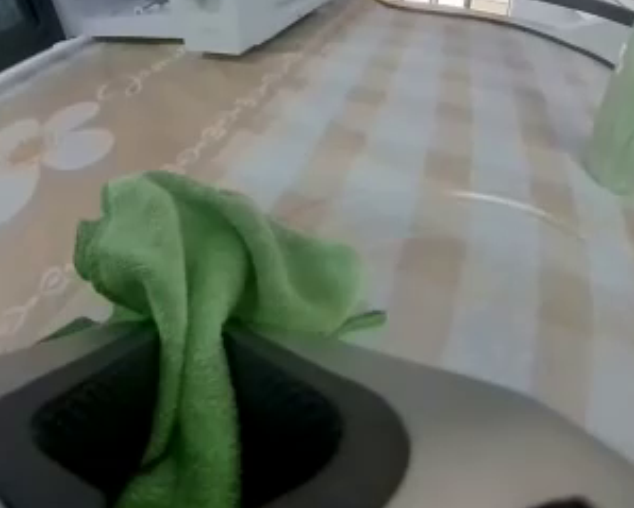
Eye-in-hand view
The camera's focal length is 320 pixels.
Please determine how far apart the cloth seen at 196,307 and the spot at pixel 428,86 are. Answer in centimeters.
About 28.1 centimeters.
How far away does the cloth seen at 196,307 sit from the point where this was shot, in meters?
About 0.103 meters.
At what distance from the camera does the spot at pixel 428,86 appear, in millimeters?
About 278 millimeters.
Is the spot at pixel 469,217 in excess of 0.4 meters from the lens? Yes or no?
No.
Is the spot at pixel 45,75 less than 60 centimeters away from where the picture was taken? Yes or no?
Yes.
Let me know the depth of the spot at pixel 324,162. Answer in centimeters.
About 20.7 centimeters.
